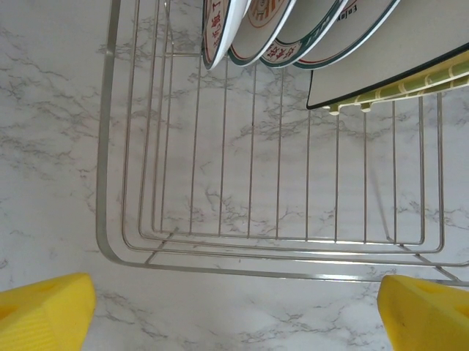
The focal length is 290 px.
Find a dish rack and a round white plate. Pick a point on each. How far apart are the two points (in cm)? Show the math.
Dish rack: at (258, 200), depth ~ 32.4 cm
Round white plate: at (362, 16), depth ~ 22.5 cm
Offset across the image ~ 17.0 cm
Depth offset = 32.4 - 22.5 = 9.9 cm
Straight-line distance = sqrt(offset across the image**2 + depth offset**2) = sqrt(17.0**2 + 9.9**2) = 19.7 cm
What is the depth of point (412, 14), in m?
0.21
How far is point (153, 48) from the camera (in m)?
0.34
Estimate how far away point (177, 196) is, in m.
0.33
